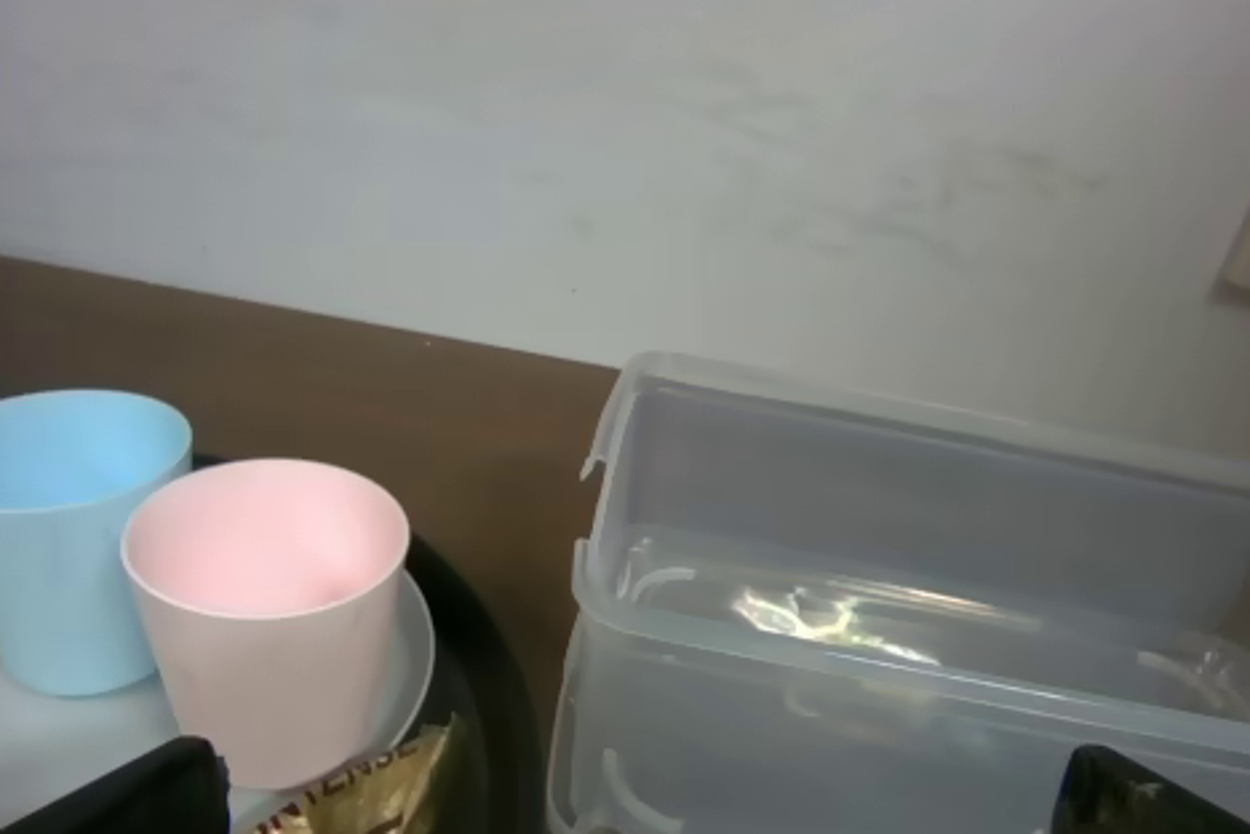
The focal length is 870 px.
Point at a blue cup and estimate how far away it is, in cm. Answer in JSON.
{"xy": [30, 474], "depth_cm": 29.3}
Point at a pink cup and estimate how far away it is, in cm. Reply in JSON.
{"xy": [265, 541], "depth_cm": 28.0}
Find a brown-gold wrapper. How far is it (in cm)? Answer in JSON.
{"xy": [361, 816], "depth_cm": 24.7}
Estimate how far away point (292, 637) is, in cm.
22.5
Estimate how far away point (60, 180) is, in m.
0.60
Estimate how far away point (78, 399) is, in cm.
29.7
